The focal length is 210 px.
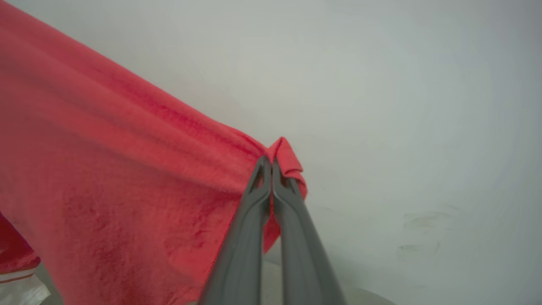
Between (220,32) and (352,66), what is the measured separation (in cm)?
20.4

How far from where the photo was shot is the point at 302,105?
0.343 m

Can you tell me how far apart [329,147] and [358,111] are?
7.8 cm

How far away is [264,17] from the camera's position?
0.953 ft

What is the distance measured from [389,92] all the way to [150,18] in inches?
15.30

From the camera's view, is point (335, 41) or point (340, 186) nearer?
point (335, 41)

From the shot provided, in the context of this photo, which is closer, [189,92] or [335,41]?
[335,41]

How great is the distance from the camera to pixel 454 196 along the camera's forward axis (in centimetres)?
37.7

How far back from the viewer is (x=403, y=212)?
41.4 cm

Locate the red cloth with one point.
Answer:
[127,169]

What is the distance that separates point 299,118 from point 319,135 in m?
0.048

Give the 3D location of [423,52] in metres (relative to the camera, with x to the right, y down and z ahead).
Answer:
(0.210, -0.135, 0.277)

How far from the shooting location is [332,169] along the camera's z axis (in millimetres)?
393

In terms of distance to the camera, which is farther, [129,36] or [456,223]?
[456,223]

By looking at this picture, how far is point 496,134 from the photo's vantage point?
31.0 cm

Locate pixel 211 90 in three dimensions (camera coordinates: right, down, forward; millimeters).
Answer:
(-102, -105, 356)

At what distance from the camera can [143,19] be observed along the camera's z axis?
0.319 metres

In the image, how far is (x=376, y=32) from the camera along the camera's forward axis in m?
0.277
